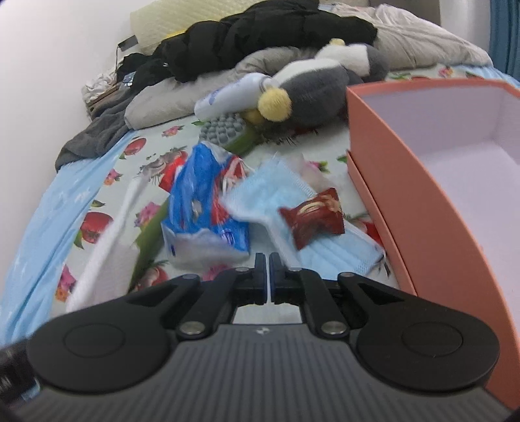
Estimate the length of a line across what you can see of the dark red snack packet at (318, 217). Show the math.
True span ≈ 5.5 cm
Edge pixels: (291, 229), (341, 208)
Span in pixels = √((341 - 291)² + (229 - 208)²) = 54 px
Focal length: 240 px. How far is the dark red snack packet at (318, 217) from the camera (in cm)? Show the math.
Distance = focal length × true span / span in pixels = 240 × 5.5 / 54 = 24.4 cm
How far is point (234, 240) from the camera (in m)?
0.266
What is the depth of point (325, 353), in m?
0.051
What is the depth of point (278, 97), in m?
0.313
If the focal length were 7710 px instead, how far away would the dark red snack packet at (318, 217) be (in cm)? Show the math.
Distance = focal length × true span / span in pixels = 7710 × 5.5 / 54 = 785.3 cm
